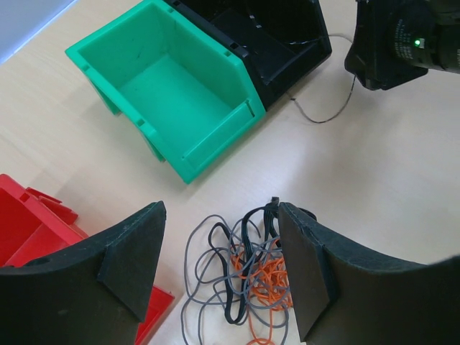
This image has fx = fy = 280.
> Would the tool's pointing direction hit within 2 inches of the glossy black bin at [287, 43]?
no
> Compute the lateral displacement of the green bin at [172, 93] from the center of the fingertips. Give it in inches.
The lateral shift required before the jaws line up with the green bin at [172, 93] is 2.7 inches left.
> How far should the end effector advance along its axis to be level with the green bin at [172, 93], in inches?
The approach depth from the fingertips to the green bin at [172, 93] is about 8.9 inches.
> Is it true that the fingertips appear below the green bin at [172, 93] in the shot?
Yes.
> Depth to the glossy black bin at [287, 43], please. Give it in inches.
The estimated depth of the glossy black bin at [287, 43] from the camera is 14.7 inches.
